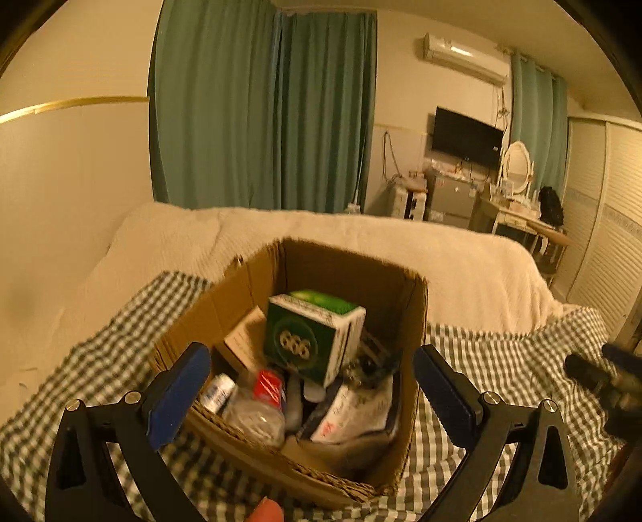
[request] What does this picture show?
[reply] A bedroom seen past black gripper jaws, with an open cardboard box of mixed items on a checked cloth and green curtains, a wall-mounted TV and a dressing table behind.
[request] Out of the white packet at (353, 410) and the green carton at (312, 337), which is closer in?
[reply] The white packet.
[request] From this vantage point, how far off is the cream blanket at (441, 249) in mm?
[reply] 533 mm.
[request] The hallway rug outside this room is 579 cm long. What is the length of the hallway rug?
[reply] 579 cm
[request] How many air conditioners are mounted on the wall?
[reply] There is one air conditioner on the wall.
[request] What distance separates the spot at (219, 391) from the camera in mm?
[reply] 222 mm.
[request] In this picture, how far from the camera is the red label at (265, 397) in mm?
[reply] 216 mm.
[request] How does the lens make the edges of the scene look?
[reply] Curved, with wide-angle distortion
